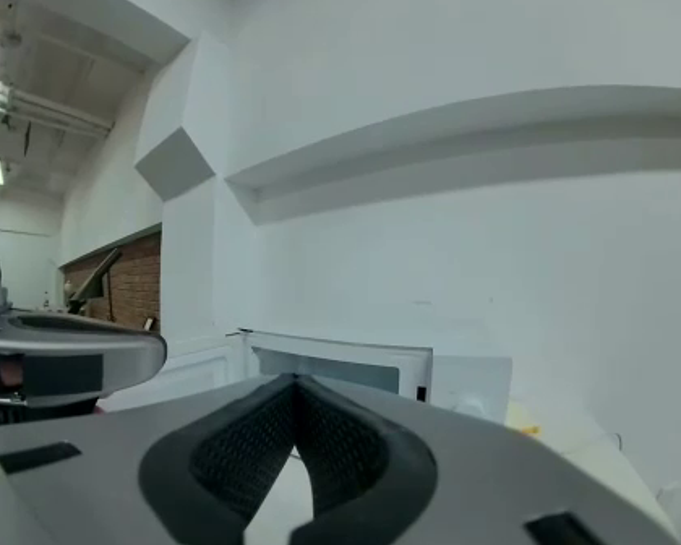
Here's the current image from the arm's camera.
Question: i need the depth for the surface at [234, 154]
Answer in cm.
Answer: 73.3

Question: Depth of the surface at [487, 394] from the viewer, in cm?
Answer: 26.4

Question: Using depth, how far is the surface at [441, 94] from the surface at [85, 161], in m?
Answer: 4.131

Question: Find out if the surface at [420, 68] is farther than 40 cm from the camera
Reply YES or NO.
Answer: YES

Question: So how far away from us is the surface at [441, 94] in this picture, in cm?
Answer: 47.2

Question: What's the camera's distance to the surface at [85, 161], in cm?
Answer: 205.0

